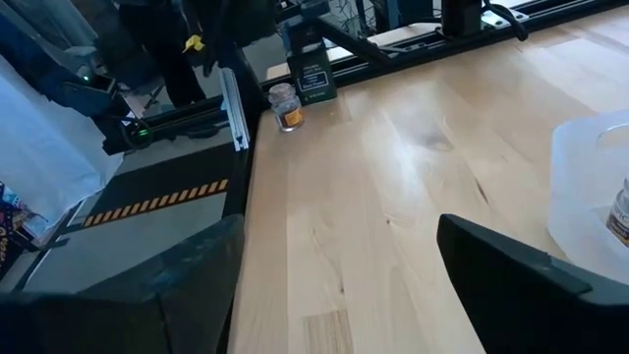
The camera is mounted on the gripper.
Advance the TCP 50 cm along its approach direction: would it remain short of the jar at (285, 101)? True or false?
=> False.
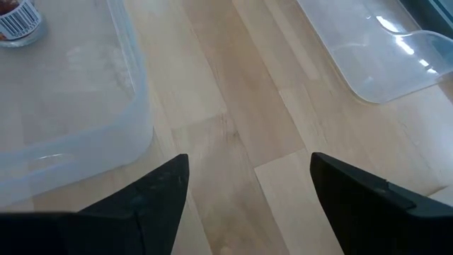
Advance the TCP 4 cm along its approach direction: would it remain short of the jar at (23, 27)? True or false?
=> True.
